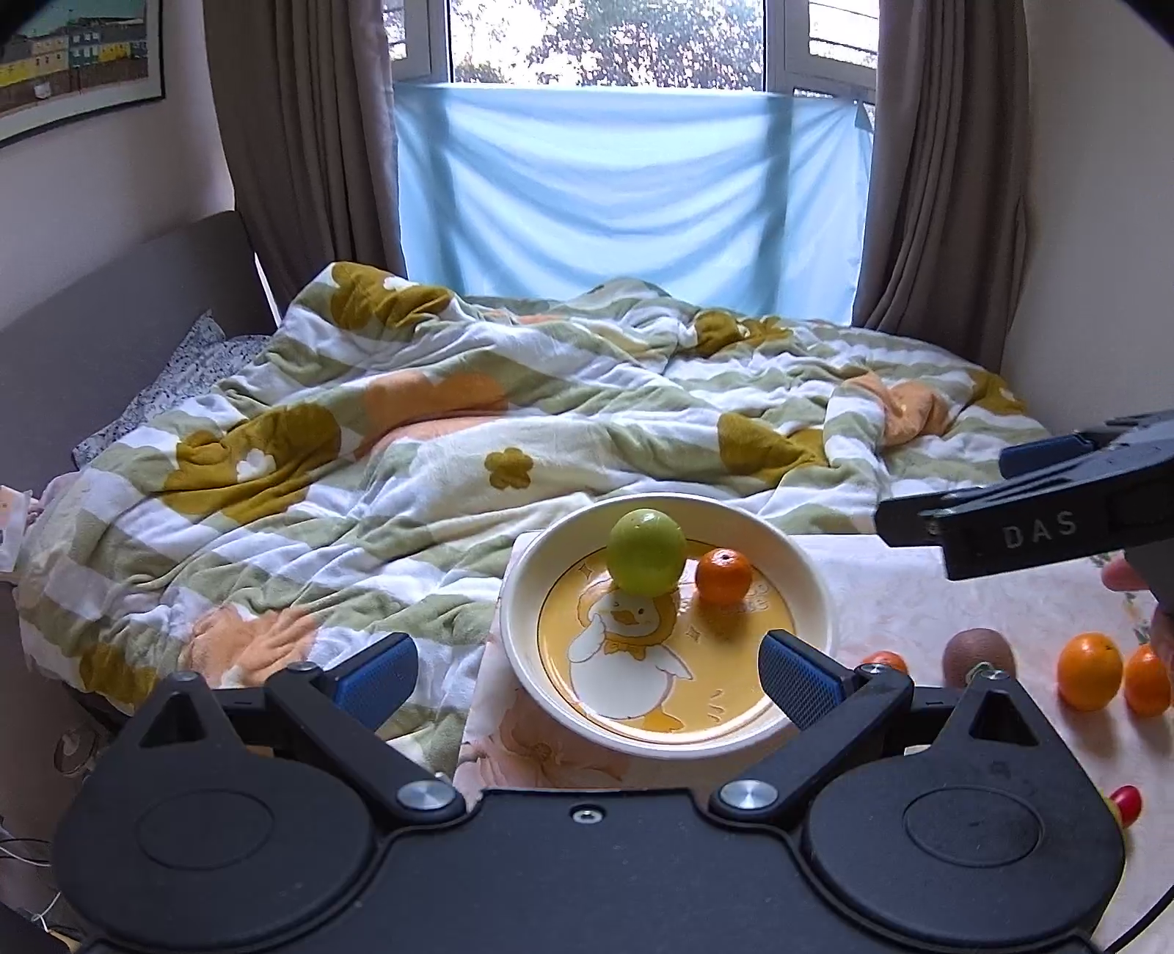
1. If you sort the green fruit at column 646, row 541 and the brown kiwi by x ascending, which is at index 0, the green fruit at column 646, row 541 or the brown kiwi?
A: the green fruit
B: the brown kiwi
A
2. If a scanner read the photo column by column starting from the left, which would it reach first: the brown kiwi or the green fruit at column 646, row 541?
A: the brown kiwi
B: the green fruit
B
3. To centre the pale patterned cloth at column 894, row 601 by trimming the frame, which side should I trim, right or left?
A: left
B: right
A
